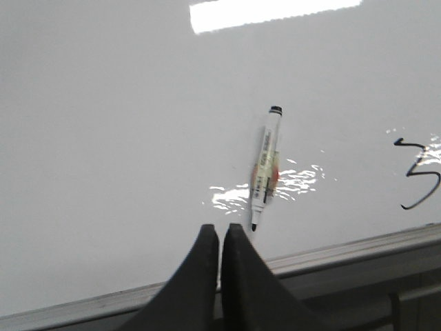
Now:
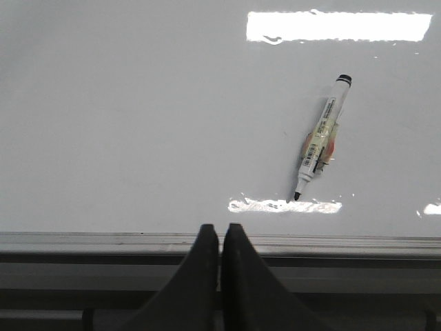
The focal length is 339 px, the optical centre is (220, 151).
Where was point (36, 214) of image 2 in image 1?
[18, 296]
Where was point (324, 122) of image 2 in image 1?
[265, 154]
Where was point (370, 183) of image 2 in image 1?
[316, 198]
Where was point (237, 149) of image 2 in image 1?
[193, 193]
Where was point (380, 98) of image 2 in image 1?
[312, 118]
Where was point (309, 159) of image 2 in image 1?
[258, 192]
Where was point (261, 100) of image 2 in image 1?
[206, 141]
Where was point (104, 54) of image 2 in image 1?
[49, 128]
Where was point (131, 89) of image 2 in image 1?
[83, 157]
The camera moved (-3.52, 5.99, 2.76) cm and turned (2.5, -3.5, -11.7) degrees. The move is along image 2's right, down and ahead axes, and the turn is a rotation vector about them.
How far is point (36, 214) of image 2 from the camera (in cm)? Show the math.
Same point in image 1: (18, 296)
Lens distortion: small
Corrected for the turn = (18, 296) rotated by (-2.5, 3.5, 11.7) degrees = (16, 267)
Shift in y = 267 - 214 = 53 px
Pixels from centre = 267 - 151 = 116 px
Depth = (focal length × move down - pixels from centre × move ahead) / shift = (339 × 5.99 - 116 × 2.76) / 53 = (2030.61 - 320.16) / 53 = 1710.45 / 53 = 32.3 cm
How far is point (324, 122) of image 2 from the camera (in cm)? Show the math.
Same point in image 1: (265, 154)
Lens distortion: small
Corrected for the turn = (265, 154) rotated by (-2.5, 3.5, 11.7) degrees = (283, 180)
Shift in y = 180 - 122 = 58 px
Pixels from centre = 180 - 151 = 29 px
Depth = (focal length × move down - pixels from centre × move ahead) / shift = (339 × 5.99 - 29 × 2.76) / 58 = (2030.61 - 80.04) / 58 = 1950.57 / 58 = 33.6 cm
